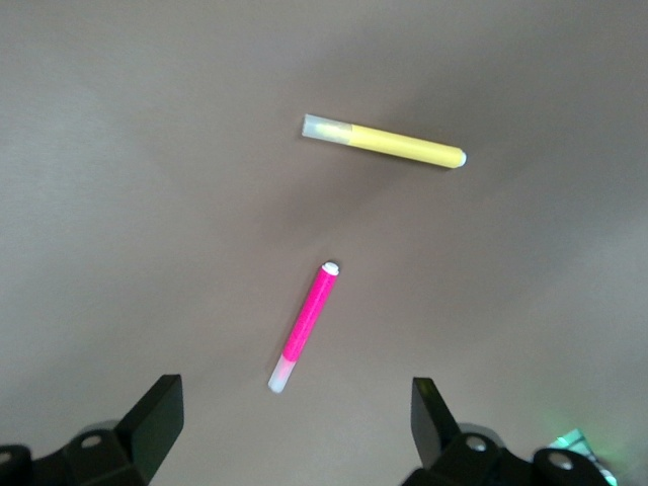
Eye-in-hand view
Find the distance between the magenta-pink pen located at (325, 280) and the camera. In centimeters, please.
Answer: 33.4
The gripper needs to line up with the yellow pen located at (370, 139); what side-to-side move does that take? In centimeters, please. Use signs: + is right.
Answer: 4.5
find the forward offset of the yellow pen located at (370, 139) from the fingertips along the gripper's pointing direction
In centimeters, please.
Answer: 14.8
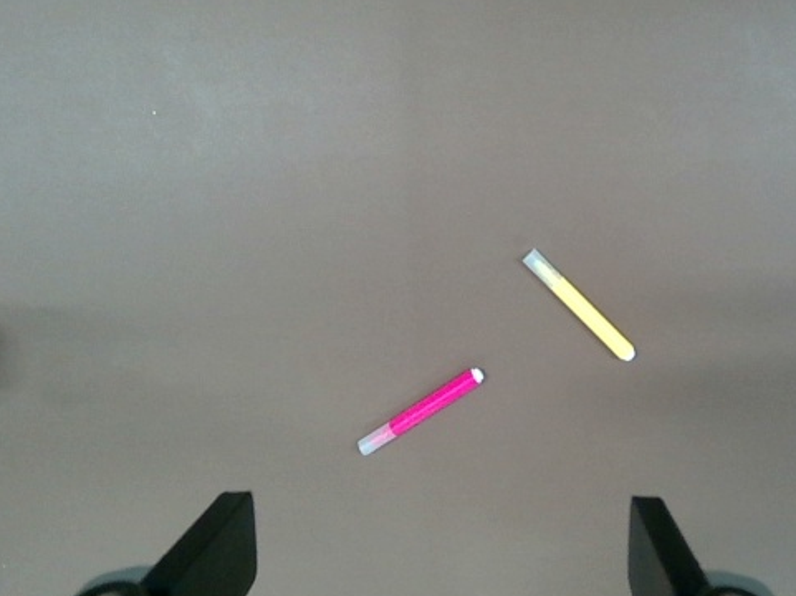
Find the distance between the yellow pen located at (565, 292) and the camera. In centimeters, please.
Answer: 56.9
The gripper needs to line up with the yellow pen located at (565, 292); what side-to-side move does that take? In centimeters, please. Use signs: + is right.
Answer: 8.1
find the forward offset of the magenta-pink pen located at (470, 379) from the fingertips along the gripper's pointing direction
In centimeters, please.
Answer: 41.5
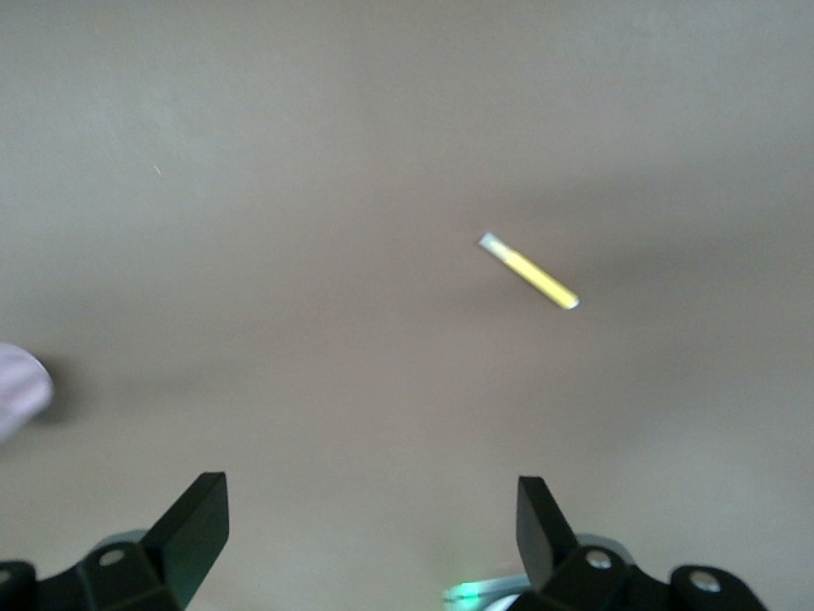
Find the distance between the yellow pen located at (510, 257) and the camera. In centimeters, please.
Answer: 53.9
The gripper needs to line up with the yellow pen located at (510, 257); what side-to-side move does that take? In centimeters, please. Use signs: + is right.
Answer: 12.4
